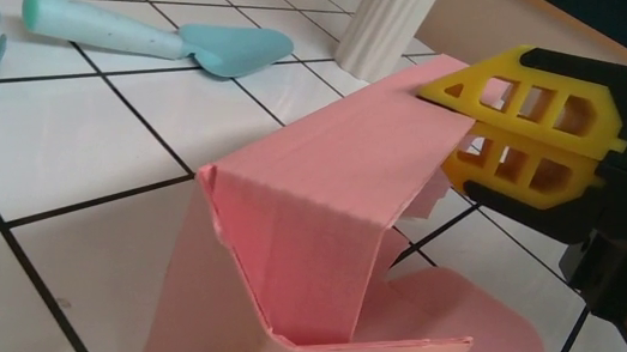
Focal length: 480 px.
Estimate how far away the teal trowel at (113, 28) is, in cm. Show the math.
True size ≈ 18.2 cm
Edges: (22, 12), (279, 59)
Size in pixels = √((279 - 22)² + (59 - 12)²) = 261 px
Distance from the camera = focal length × true size / size in pixels = 480 × 18.2 / 261 = 33.5 cm
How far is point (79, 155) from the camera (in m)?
0.238
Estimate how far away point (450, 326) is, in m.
0.251
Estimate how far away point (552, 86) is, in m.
0.141
